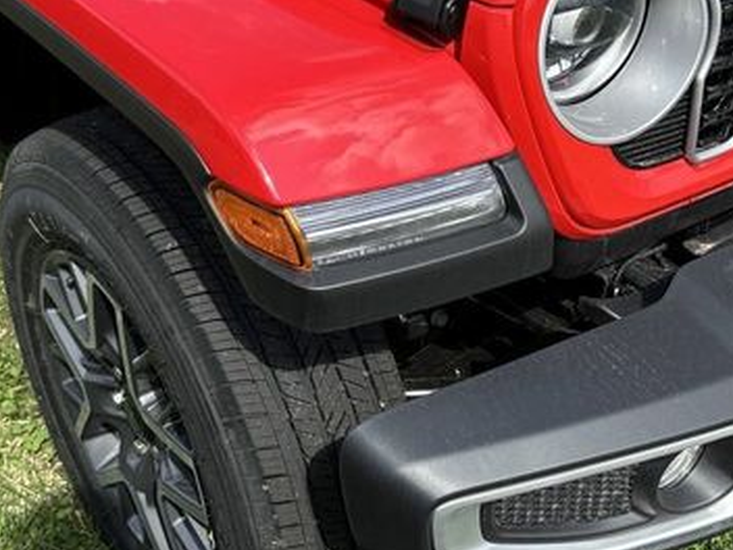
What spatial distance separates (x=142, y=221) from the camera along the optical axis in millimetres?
1921

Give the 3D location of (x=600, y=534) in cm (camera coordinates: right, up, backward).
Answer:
(32, -35, -180)

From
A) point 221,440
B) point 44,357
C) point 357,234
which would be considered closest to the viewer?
point 357,234

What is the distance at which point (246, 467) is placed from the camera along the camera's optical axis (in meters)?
1.85

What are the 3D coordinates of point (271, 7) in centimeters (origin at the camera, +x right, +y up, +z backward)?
(-13, 36, -176)

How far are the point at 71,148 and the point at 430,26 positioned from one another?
690mm

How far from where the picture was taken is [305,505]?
6.14 feet

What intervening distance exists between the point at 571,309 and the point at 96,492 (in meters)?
1.01

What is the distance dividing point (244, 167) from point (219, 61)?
7.1 inches

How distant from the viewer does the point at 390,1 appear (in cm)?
170

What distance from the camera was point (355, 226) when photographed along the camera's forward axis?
1568 mm

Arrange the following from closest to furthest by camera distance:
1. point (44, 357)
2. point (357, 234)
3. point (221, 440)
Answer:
1. point (357, 234)
2. point (221, 440)
3. point (44, 357)

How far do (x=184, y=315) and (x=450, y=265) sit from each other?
1.46 feet

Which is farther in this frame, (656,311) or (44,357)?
(44,357)

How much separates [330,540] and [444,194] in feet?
1.94

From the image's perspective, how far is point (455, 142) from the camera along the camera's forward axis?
161cm

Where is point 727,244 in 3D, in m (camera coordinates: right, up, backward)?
(0.52, 0.04, -1.90)

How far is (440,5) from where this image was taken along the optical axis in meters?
1.60

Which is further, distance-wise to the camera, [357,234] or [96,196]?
[96,196]

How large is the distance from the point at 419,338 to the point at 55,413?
832 millimetres

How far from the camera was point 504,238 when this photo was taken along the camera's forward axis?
1.63 m

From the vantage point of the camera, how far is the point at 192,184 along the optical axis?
1658mm

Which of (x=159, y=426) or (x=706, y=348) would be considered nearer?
(x=706, y=348)
